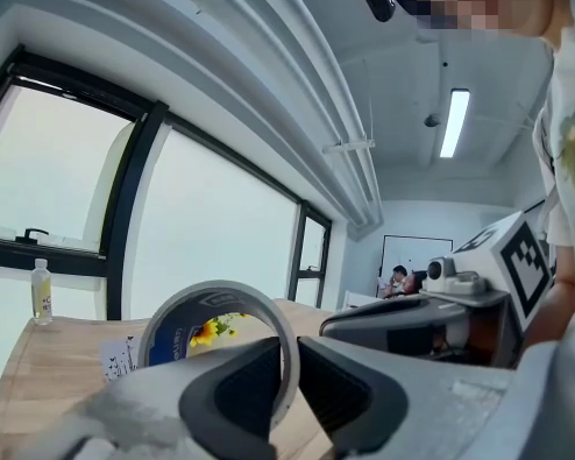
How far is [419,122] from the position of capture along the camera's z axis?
71.06 inches

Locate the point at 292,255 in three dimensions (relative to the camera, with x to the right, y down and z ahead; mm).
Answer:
(60, 286, 1938)

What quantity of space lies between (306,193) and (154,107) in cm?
149.4

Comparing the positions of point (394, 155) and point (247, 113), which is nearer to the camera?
point (247, 113)

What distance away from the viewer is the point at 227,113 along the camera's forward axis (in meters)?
0.84

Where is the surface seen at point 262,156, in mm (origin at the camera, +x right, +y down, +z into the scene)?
(-183, -550, 1261)

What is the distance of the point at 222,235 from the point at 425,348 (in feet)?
4.24

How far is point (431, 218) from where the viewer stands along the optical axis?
7.950ft

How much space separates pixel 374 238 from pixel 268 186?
2.19 m

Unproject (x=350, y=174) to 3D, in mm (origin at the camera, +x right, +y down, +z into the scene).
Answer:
(628, -560, 1672)

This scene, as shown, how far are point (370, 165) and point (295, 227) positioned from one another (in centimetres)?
100.6

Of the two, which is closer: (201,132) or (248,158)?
(201,132)

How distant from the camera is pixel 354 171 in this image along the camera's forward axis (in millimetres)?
1638

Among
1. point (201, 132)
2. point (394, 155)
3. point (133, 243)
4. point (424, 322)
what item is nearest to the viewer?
point (424, 322)

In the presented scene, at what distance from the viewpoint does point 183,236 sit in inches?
38.99

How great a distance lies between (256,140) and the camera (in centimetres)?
106.4

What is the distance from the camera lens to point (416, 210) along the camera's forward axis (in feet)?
8.54

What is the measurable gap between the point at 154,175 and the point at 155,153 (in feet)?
0.41

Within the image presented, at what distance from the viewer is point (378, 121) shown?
2.04m

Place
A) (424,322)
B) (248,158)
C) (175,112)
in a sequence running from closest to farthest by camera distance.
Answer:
(424,322)
(175,112)
(248,158)

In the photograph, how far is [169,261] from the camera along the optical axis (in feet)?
3.00

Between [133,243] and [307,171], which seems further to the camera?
[307,171]

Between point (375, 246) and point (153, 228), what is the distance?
3057mm
